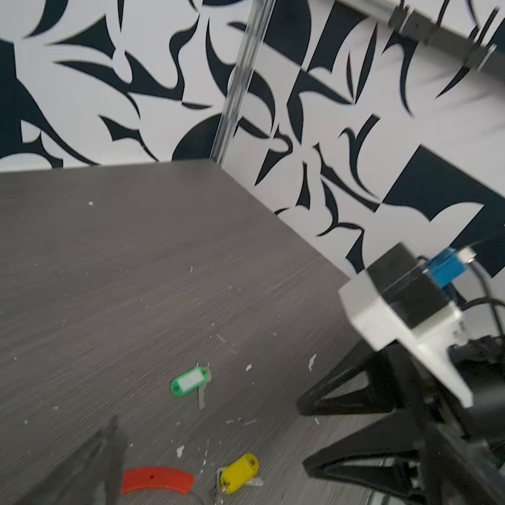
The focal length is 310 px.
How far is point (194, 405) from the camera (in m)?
0.374
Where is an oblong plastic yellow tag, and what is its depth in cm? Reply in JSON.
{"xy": [239, 473], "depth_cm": 33.7}
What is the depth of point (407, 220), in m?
0.688
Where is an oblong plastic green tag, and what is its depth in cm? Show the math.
Position in the image: (189, 381)
Edge pixels: (171, 391), (206, 373)
Size in the image = sqrt((206 - 171)^2 + (391 - 373)^2) = 39 px
Physical size: about 4.6 cm
Distance from the camera = focal length * physical size / size in the image = 310 * 4.6 / 39 = 36.6 cm
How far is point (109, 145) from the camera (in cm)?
67.3
